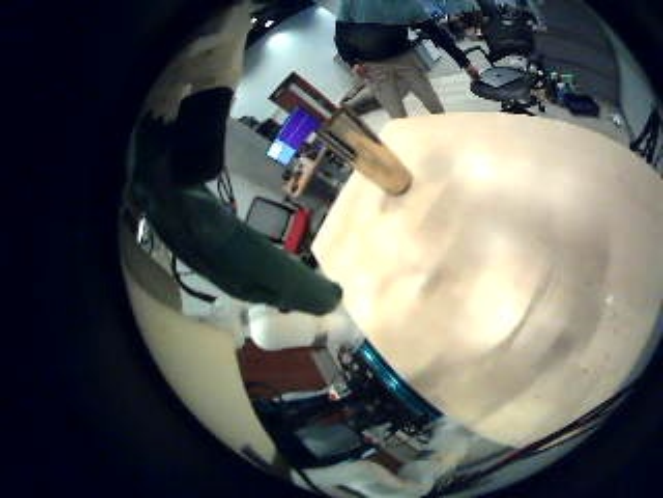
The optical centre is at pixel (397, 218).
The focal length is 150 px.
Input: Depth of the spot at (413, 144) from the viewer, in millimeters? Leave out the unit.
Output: 544
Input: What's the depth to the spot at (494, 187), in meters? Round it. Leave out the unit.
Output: 0.32
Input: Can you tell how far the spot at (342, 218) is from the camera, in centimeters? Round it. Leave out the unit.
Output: 62
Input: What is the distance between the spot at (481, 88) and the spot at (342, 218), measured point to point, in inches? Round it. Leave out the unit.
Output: 46
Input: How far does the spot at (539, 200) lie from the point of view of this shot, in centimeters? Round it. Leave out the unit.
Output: 25
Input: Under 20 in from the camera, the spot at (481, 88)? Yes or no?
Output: no
